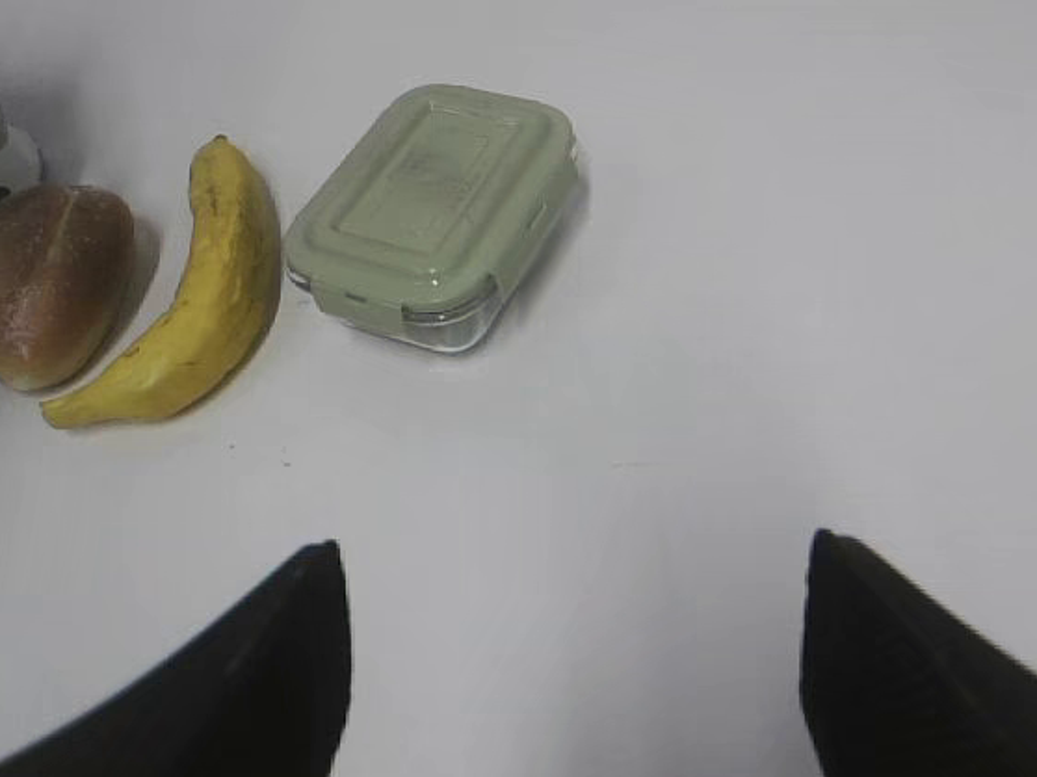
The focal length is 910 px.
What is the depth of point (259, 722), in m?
0.090
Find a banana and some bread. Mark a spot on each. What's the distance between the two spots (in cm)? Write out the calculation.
Banana: at (220, 315), depth ≈ 41.9 cm
Bread: at (60, 251), depth ≈ 41.6 cm
Offset across the image ≈ 7.6 cm
Depth offset = 41.9 - 41.6 = 0.3 cm
Straight-line distance = √(offset across the image² + depth offset²) = √(7.6² + 0.3²) = 7.6 cm
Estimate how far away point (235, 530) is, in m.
0.390
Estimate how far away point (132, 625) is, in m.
0.369
